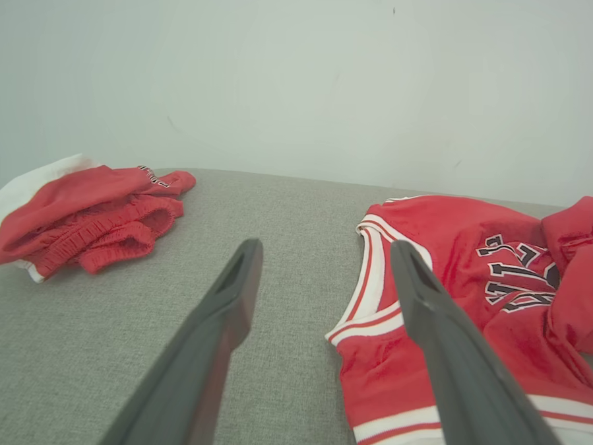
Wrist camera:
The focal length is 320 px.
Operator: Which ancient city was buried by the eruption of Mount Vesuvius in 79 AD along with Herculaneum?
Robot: Pompeii was buried along with Herculaneum.
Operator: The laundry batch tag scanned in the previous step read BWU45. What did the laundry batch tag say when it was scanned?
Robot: The laundry batch tag read BWU45.
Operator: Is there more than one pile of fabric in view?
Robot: Yes, there are two.
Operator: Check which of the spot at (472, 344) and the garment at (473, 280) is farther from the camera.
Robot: the garment at (473, 280)
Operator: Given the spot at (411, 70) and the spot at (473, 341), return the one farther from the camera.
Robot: the spot at (411, 70)
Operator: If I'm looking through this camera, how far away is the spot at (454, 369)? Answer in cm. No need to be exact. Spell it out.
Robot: six centimetres
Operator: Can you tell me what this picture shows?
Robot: Two gripper fingers reach over a grey surface holding a crumpled red and white bundle on the left and a red jersey with white trim and dark lettering on the right.
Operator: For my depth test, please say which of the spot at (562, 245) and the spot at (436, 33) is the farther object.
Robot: the spot at (436, 33)
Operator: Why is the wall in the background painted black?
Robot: It isn't black; it's a pale, whitish colour.
